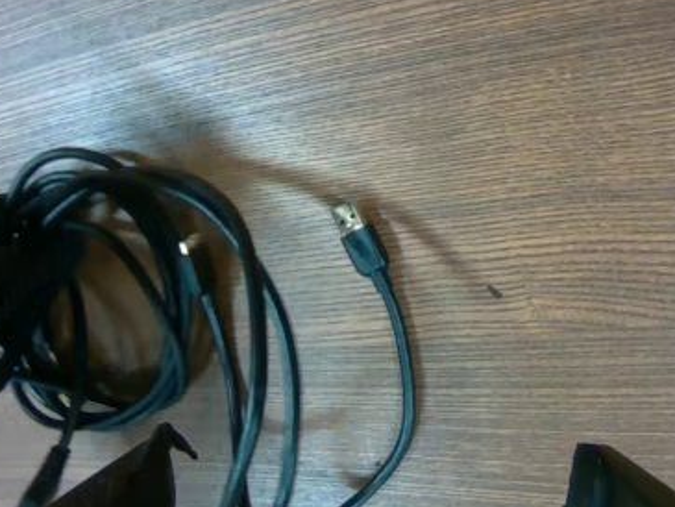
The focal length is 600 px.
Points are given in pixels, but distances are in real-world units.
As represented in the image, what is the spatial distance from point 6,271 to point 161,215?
0.068m

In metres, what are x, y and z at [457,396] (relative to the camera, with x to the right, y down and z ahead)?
(0.051, 0.060, 0.250)

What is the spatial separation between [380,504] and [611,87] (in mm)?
201

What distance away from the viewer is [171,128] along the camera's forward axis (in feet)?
0.932

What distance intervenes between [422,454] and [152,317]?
147mm

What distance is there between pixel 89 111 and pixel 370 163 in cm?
14.7

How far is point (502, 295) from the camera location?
0.777 ft

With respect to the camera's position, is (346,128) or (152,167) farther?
(152,167)

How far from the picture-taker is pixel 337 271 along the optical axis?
10.33 inches

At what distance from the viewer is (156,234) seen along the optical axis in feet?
0.934

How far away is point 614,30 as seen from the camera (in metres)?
0.208

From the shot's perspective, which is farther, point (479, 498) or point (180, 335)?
point (180, 335)

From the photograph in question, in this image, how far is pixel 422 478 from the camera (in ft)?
0.857

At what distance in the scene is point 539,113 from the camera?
0.222 m

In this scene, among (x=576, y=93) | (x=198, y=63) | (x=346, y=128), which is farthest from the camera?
(x=198, y=63)

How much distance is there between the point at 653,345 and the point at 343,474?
146mm

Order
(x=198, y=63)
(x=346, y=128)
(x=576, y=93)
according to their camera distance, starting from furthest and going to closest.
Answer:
(x=198, y=63) > (x=346, y=128) > (x=576, y=93)

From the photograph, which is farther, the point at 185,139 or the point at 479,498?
the point at 185,139

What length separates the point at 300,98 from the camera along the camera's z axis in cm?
25.8

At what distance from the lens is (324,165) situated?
0.845ft

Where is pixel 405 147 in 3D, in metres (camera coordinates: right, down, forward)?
(0.028, -0.043, 0.243)

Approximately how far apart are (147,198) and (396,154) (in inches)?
4.75

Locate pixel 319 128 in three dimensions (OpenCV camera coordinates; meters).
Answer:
(-0.007, -0.053, 0.256)
